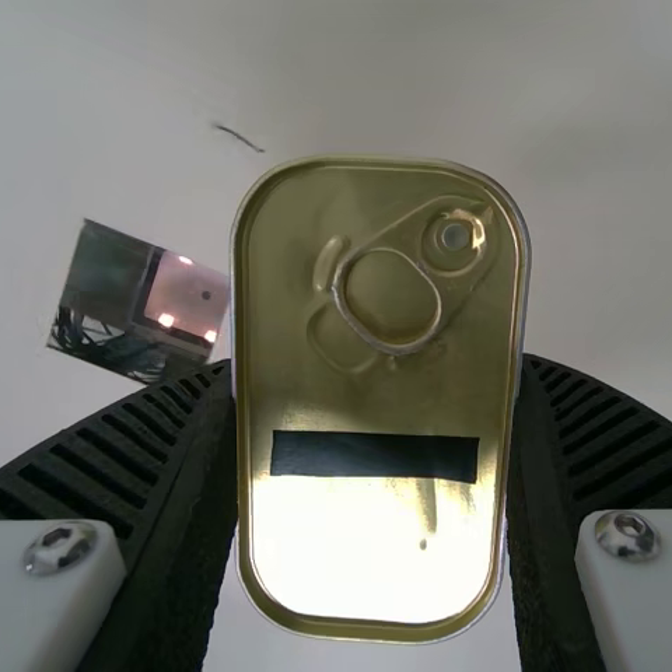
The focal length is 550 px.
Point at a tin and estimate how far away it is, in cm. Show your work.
Pixel: (380, 527)
Endpoints: (380, 158), (380, 641)
Apparent span = 641 − 158 = 483 px
Physical span ≈ 9.4 cm
Distance = focal length × physical span / apparent span = 550 × 9.4 / 483 = 10.7 cm
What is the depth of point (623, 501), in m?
0.076
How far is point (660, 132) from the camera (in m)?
0.218
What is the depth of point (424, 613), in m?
0.109
